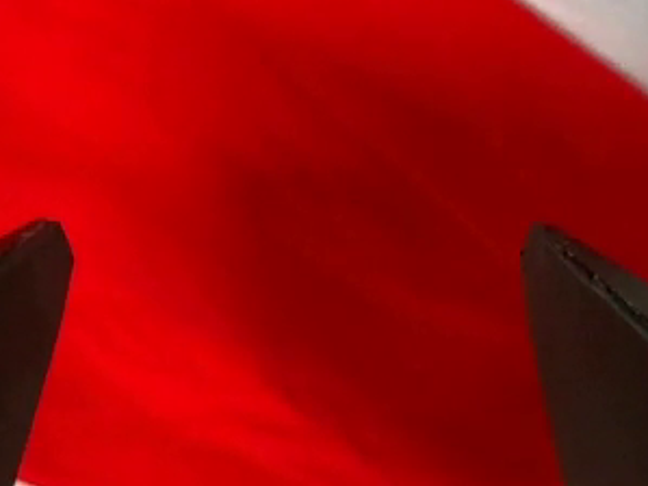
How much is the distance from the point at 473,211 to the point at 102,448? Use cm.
14.4 centimeters.
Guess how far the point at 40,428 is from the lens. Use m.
0.268 meters.
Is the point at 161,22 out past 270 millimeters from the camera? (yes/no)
No.
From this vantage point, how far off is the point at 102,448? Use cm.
26.1 centimeters.
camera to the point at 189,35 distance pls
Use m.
0.181 meters.
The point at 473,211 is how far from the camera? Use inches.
7.1 inches.
